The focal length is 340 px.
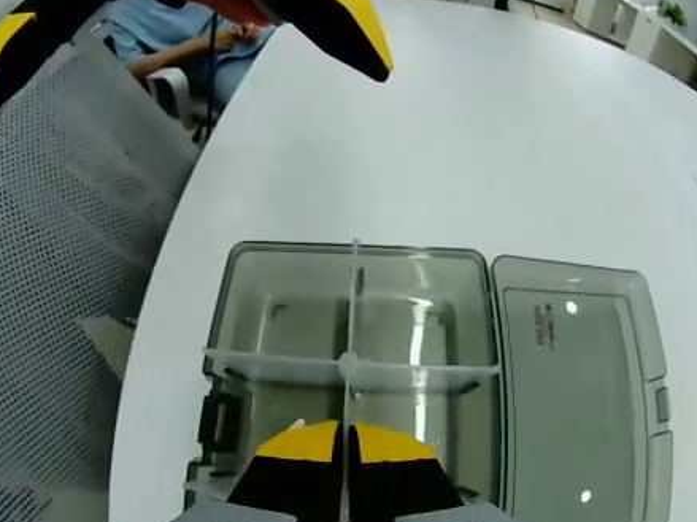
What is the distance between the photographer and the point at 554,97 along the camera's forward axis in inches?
11.85

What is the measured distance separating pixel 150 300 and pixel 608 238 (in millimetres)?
327

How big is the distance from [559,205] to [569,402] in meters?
0.153

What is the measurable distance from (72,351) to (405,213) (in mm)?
242

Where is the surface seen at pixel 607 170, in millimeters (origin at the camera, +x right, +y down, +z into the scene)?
(242, -87, 238)

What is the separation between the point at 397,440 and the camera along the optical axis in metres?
0.095

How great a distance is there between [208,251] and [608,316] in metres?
0.244

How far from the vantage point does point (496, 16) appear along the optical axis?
0.462m

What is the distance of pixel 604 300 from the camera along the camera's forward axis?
5.74 inches

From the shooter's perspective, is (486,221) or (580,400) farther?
(486,221)

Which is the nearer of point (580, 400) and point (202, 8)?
point (580, 400)

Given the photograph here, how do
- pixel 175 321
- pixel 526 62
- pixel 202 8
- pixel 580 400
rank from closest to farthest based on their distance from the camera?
1. pixel 580 400
2. pixel 175 321
3. pixel 526 62
4. pixel 202 8

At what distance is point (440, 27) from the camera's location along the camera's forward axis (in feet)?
1.322

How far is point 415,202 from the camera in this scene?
21.9 centimetres

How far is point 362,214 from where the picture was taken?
214 millimetres

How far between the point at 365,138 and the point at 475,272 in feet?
0.518

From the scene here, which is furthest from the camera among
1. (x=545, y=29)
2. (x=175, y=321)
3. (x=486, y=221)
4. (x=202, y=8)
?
(x=202, y=8)

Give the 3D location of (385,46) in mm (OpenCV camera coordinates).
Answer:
(14, -84, 112)

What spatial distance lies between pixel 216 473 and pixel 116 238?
0.589ft

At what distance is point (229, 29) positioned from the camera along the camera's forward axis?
81.3 cm

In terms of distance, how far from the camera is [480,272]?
0.141 meters

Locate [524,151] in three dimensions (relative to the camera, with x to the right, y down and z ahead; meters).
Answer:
(0.149, -0.094, 0.247)

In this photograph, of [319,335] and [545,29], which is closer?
[319,335]
